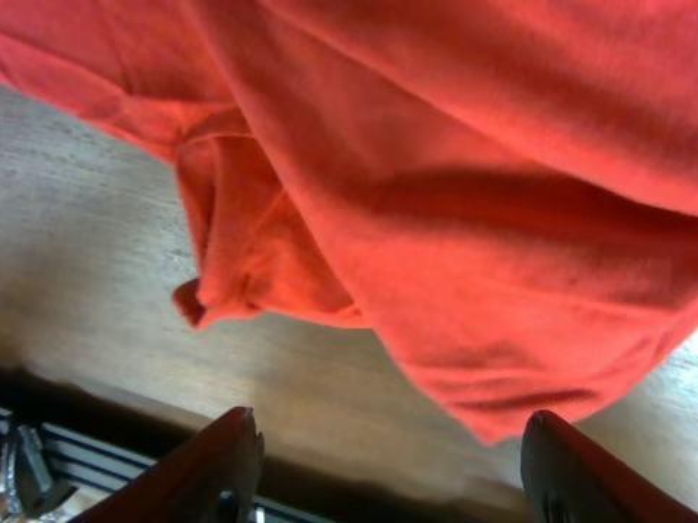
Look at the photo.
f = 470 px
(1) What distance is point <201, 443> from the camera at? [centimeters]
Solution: It's about 7.7 cm away.
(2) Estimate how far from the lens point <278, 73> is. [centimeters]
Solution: About 15.3 cm from the camera.
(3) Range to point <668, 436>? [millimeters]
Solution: Its depth is about 175 mm.
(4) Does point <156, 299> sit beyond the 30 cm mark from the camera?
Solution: No.
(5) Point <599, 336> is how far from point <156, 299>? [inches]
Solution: The distance is about 7.7 in.
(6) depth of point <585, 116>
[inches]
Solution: About 5.0 in.
